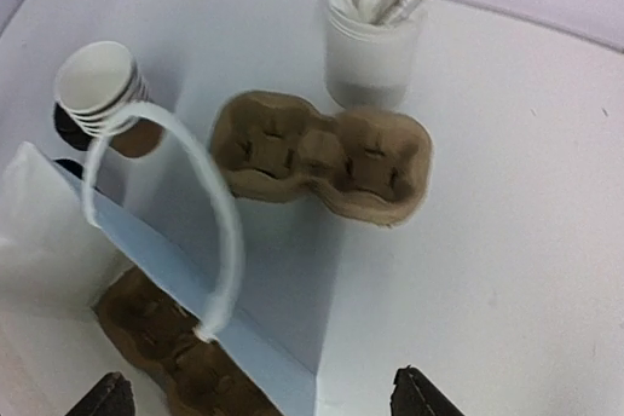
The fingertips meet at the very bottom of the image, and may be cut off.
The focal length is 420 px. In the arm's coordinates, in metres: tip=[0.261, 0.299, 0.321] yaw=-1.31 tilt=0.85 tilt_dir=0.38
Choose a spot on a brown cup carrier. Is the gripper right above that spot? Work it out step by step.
Brown cup carrier: pixel (190, 380)
Where the gripper would land: (309, 357)
Gap right in the picture: about -0.111 m
Gap up in the picture: about -0.020 m
Picture right, in the arm's axes = (cos(yaw), sin(yaw)) = (cos(-1.31), sin(-1.31)) = (0.258, -0.966)
Picture up, in the arm's axes = (-sin(yaw), cos(yaw)) = (0.966, 0.258)
Move = gap right * picture right + gap up * picture up = -0.111 * (0.258, -0.966) + (-0.020) * (0.966, 0.258) = (-0.048, 0.102) m
Target = tip + move = (0.261, 0.299) + (-0.048, 0.102) = (0.213, 0.401) m
Length of the move = sqrt((-0.048)^2 + 0.102^2) = 0.113 m
Lined up (within 0.02 m)? 0.113 >= 0.02, so no
